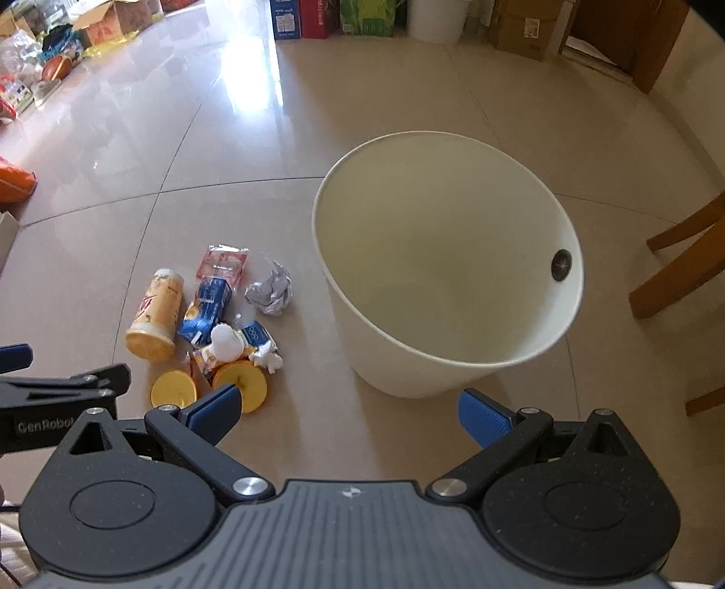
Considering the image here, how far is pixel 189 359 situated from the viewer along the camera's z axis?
0.437 metres

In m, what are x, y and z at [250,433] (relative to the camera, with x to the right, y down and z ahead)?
(-0.129, 0.151, 0.408)

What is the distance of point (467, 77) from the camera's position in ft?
2.611

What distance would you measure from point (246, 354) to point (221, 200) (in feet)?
1.102

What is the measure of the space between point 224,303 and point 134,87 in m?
1.051

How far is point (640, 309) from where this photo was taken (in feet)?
1.676

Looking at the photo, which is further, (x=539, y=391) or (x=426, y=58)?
(x=426, y=58)

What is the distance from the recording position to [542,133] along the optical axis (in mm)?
711

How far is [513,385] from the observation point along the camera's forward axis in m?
0.457

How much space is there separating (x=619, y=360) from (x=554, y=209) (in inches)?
16.45

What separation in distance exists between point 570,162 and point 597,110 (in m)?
0.533

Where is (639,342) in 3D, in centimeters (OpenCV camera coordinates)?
(59.0, 5.3, 50.4)

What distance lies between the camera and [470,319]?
1.386ft

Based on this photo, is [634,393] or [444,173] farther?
[634,393]

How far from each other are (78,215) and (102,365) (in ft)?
1.319

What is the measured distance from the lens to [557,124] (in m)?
0.739

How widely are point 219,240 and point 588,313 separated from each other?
67.6cm

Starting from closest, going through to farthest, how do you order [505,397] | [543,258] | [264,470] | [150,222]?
[543,258]
[264,470]
[505,397]
[150,222]

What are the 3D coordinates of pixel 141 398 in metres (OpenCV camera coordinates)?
(-0.311, 0.122, 0.425)

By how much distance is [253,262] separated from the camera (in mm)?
518

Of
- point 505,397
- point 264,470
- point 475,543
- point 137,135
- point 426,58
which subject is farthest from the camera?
point 426,58

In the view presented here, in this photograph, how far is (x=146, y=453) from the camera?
8.1 centimetres
